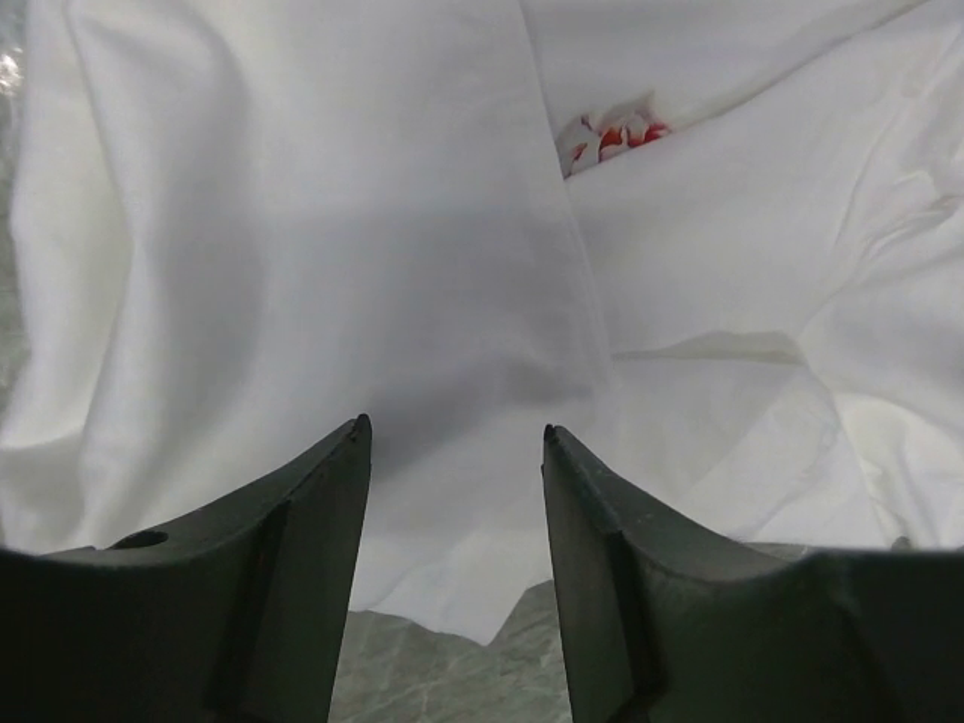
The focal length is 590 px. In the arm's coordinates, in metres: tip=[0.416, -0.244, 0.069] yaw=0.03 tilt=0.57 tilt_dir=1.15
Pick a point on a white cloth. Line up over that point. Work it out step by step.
White cloth: pixel (298, 217)
Spot straight below the gripper: (431, 381)
Error right in the image ~ -0.034 m
Error up in the image ~ 0.050 m
Image right, in the arm's axes = (cos(yaw), sin(yaw)) = (cos(0.03), sin(0.03)) = (1.000, 0.030)
Image up, in the arm's axes = (-sin(yaw), cos(yaw)) = (-0.030, 1.000)
Move = error right * image right + error up * image up = -0.034 * (1.000, 0.030) + 0.050 * (-0.030, 1.000) = (-0.036, 0.049) m
Goal = tip + move = (0.416, -0.244) + (-0.036, 0.049) = (0.380, -0.195) m
Length of the move = sqrt((-0.036)**2 + 0.049**2) = 0.061 m
Lined up already (within 0.02 m)? 0.061 >= 0.02, so no
